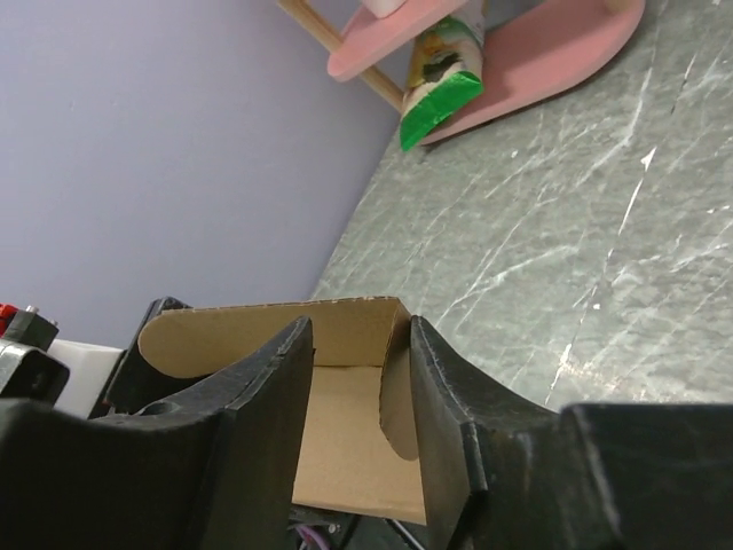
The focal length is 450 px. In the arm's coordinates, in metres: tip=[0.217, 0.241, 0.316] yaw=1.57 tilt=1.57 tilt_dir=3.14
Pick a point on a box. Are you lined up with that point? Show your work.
Box: pixel (360, 469)
Going straight down, the gripper lands at: (692, 496)
Gap right in the picture: about -0.043 m
Gap up in the picture: about -0.028 m (measured in the arm's xy plane; from this camera angle, the point appears above the landing spot)
Picture right, in the arm's axes = (cos(yaw), sin(yaw)) = (cos(1.57), sin(1.57)) = (0.001, 1.000)
Picture up, in the arm's axes = (-sin(yaw), cos(yaw)) = (-1.000, 0.001)
Move = gap right * picture right + gap up * picture up = -0.043 * (0.001, 1.000) + (-0.028) * (-1.000, 0.001) = (0.028, -0.043) m
Goal = tip + move = (0.217, 0.241) + (0.028, -0.043) = (0.245, 0.198) m
Distance to move = sqrt(0.028^2 + (-0.043)^2) = 0.051 m
Lined up (within 0.02 m)? 0.051 >= 0.02, so no
